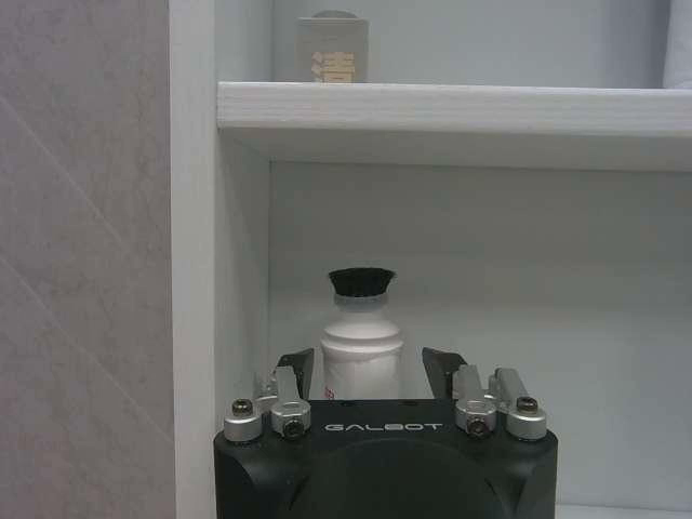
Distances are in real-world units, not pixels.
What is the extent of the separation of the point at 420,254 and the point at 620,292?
0.122 metres

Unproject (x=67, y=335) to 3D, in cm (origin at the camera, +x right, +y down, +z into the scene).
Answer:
(-18.7, 4.7, 28.0)

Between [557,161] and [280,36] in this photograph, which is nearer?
[557,161]

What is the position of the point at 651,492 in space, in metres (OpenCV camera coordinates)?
(0.191, 0.143, 0.263)

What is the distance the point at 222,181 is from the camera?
0.171 meters

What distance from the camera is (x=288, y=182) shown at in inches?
10.00

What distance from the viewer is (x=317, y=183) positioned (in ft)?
0.833

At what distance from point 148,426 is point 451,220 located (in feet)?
0.786

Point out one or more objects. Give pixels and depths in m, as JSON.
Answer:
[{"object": "black cap", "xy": [362, 282], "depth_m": 0.196}]

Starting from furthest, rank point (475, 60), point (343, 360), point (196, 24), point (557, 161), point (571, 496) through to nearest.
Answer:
1. point (571, 496)
2. point (475, 60)
3. point (557, 161)
4. point (343, 360)
5. point (196, 24)

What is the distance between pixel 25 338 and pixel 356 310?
238 millimetres

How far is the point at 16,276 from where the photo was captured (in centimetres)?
27.8

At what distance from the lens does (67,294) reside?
0.277m

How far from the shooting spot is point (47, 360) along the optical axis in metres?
0.282

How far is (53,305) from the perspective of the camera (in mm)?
278

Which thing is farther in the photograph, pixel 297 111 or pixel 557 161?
pixel 557 161

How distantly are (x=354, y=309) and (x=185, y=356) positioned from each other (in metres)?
0.075

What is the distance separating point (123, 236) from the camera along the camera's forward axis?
0.271 meters
